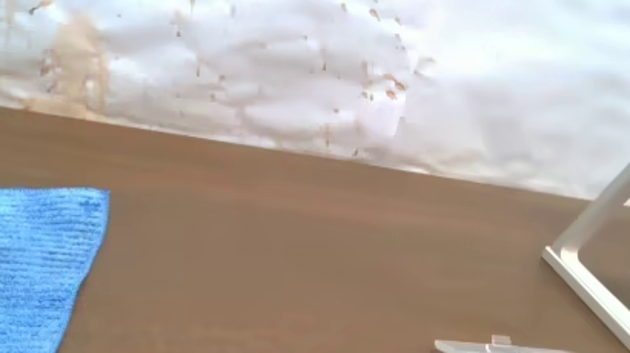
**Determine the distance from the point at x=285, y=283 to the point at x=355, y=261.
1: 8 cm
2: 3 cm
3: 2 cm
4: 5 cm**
1

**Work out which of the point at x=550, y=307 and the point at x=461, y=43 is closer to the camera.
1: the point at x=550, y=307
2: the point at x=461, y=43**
1

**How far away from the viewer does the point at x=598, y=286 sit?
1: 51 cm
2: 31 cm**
1

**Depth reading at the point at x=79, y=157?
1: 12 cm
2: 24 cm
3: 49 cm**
3

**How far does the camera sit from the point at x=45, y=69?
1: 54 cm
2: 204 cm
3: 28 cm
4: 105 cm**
1

